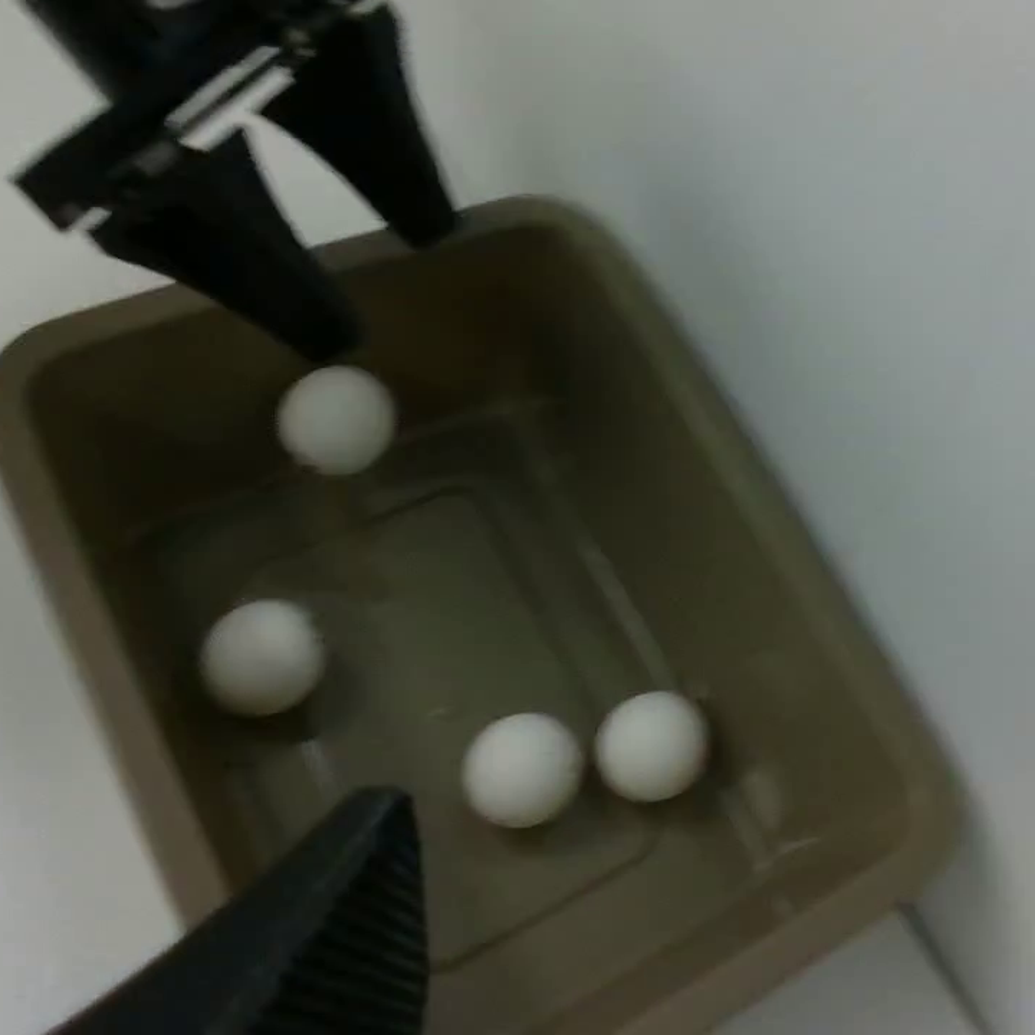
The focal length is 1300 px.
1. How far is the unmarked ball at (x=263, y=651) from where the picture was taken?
It's about 18.4 in away.
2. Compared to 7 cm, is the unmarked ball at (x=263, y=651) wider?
No
